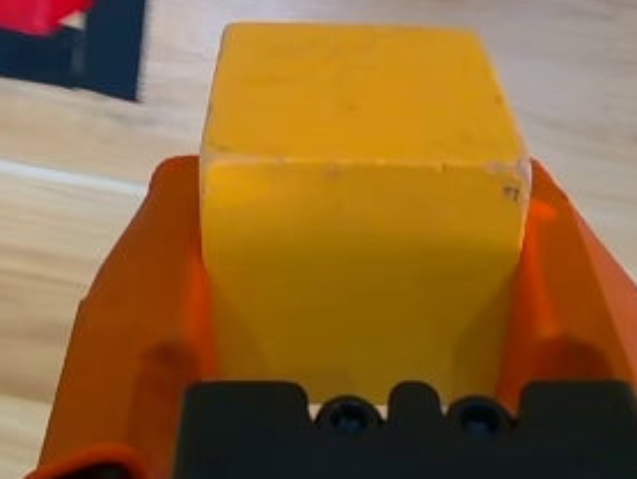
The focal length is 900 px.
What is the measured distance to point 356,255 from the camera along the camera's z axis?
4.50 inches

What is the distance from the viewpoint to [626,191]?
274 millimetres

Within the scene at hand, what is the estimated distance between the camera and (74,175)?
0.287m

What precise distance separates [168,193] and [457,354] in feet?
0.151

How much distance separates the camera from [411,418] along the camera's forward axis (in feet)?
0.271

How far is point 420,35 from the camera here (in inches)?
5.19

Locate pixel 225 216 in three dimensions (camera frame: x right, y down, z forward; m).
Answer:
(-0.011, -0.003, 0.111)

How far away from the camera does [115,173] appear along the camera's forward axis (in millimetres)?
286

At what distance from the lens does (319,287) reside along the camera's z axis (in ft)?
0.384

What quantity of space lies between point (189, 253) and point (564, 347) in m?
0.048

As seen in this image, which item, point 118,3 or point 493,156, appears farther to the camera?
point 118,3

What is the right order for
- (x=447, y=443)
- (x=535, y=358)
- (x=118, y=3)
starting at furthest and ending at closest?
1. (x=118, y=3)
2. (x=535, y=358)
3. (x=447, y=443)

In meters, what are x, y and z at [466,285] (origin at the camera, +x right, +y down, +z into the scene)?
(0.019, 0.006, 0.118)

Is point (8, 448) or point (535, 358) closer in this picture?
point (535, 358)

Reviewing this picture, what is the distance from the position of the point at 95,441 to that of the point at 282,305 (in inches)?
1.32

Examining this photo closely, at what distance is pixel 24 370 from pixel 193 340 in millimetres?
238

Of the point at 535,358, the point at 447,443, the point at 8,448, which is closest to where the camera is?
the point at 447,443

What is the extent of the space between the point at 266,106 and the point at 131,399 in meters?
0.041

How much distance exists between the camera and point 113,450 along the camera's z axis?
0.091 meters

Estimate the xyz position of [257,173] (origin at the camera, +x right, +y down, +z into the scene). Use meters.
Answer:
(-0.007, -0.008, 0.108)

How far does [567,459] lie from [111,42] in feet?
0.723

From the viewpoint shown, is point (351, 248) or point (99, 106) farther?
point (99, 106)

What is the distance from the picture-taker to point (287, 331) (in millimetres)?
121
